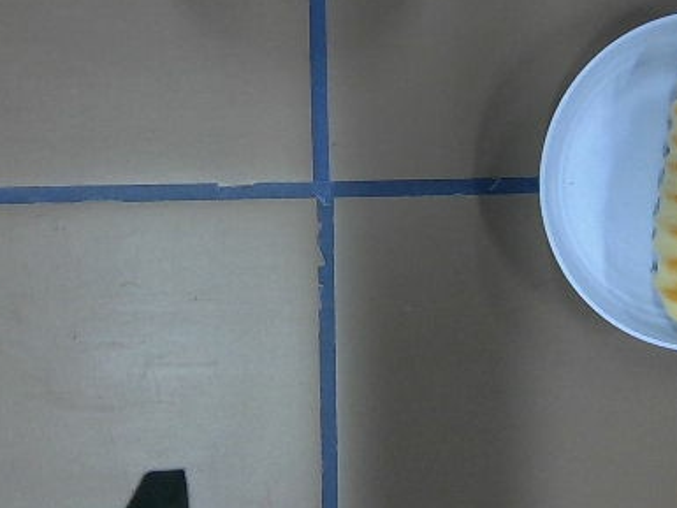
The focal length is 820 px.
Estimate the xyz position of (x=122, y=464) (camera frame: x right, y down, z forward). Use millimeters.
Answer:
(-132, 128, 515)

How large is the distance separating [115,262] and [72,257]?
25mm

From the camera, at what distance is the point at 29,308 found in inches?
19.73

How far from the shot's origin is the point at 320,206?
1.620ft

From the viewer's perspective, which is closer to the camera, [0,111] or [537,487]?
[0,111]

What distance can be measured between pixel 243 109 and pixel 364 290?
0.132m

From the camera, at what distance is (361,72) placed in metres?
0.483

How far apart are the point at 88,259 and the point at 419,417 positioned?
0.732ft

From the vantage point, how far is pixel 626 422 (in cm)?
51.5

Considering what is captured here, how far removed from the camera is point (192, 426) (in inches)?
20.15

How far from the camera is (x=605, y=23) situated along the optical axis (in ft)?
1.575

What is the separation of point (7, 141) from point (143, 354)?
150mm

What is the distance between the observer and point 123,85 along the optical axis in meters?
0.483

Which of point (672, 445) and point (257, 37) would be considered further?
point (672, 445)

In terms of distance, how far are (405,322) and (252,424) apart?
0.370ft

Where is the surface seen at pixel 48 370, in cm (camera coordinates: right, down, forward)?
(-17.5, 6.9, 50.7)

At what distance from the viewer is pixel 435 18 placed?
0.478 m

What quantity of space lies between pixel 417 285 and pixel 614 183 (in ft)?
0.446

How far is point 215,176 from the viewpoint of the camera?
49.1 centimetres

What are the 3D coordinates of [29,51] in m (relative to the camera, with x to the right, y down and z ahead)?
(-0.182, -0.119, 0.480)

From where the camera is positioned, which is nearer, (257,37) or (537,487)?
(257,37)
